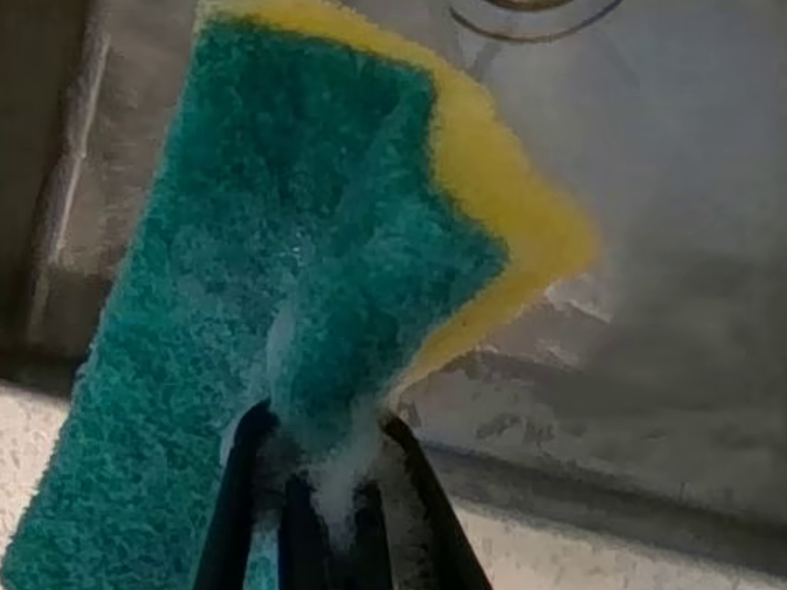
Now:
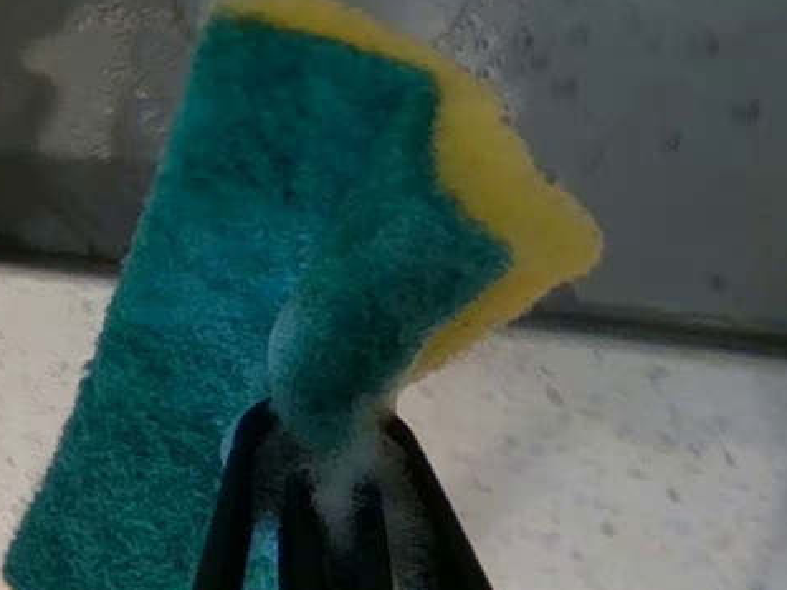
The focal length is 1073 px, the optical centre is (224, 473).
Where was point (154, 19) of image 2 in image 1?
hidden
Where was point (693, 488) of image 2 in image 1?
out of view
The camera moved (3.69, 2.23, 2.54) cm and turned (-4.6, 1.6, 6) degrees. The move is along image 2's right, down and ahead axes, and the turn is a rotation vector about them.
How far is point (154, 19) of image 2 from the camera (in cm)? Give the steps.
In image 1: hidden, so can't triangulate
Depth ≈ 51.1 cm
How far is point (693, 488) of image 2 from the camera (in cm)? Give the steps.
In image 1: out of view, so can't triangulate
Depth ≈ 26.6 cm
